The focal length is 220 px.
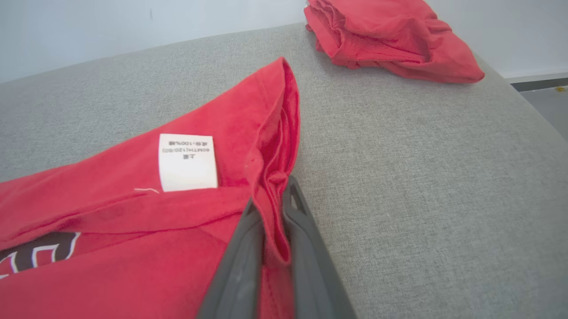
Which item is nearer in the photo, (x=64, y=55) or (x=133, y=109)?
(x=133, y=109)

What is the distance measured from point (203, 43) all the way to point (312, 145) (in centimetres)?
25.0

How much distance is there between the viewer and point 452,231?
0.14 meters

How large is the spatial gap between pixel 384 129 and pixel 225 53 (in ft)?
0.71

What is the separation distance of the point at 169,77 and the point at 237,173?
187mm

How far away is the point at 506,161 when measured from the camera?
15.8 cm

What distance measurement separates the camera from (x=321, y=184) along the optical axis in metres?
0.16

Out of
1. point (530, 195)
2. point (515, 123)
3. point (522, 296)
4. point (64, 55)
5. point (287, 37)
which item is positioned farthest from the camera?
point (64, 55)

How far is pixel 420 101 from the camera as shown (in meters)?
0.20

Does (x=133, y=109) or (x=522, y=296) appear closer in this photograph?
(x=522, y=296)

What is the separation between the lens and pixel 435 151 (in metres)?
0.17

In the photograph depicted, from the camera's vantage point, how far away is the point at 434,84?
209 mm

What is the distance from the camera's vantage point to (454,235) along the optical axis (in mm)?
134

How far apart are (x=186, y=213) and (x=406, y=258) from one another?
0.14 m

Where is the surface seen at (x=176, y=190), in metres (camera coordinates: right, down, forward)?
(-0.067, 0.008, 0.137)

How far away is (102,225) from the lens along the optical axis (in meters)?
0.13

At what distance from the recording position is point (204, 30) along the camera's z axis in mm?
452

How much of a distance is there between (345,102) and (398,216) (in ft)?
0.37

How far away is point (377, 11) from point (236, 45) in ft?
0.56

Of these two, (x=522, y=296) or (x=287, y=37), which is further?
(x=287, y=37)

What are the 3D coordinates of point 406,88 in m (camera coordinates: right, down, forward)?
(0.118, -0.085, 0.208)

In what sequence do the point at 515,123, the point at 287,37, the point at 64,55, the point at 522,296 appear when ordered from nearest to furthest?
the point at 522,296 → the point at 515,123 → the point at 287,37 → the point at 64,55

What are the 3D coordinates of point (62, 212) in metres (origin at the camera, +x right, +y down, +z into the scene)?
(-0.143, 0.023, 0.137)
